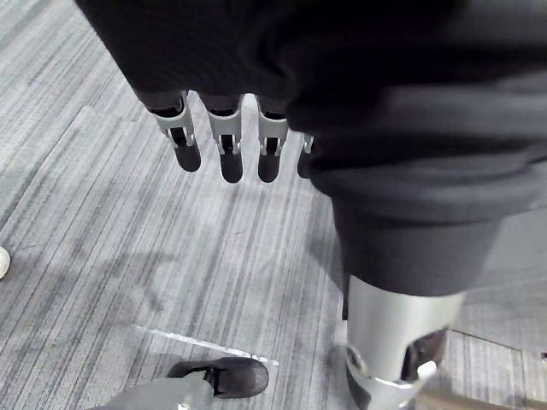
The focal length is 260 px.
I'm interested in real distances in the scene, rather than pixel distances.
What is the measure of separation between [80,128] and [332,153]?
746 millimetres

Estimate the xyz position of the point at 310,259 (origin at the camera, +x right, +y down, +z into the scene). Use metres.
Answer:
(0.072, 0.108, 0.613)

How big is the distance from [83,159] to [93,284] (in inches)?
11.34

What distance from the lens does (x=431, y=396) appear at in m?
0.463

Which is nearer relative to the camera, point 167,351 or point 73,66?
point 167,351

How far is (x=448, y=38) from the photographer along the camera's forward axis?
52mm

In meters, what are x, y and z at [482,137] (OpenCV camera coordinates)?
(0.051, -0.019, 0.065)

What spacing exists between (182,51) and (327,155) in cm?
4.8

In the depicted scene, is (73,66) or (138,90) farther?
(73,66)

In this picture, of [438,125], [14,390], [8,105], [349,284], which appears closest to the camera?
[438,125]

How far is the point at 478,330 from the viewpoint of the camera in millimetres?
597

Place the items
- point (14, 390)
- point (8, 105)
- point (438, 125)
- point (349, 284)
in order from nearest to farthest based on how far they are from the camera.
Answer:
point (438, 125)
point (349, 284)
point (14, 390)
point (8, 105)

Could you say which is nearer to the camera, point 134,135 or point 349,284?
point 349,284

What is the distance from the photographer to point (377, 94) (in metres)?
0.064

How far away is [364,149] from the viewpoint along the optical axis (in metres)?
0.074

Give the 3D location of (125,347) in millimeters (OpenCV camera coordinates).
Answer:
(-286, 245, 475)

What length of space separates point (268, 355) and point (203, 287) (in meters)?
0.191

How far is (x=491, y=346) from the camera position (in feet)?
2.063

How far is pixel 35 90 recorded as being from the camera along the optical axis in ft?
2.038

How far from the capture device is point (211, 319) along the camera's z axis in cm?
52.1

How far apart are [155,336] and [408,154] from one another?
55.9 cm

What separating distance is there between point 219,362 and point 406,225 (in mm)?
520

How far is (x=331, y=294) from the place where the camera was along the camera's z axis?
0.590 metres
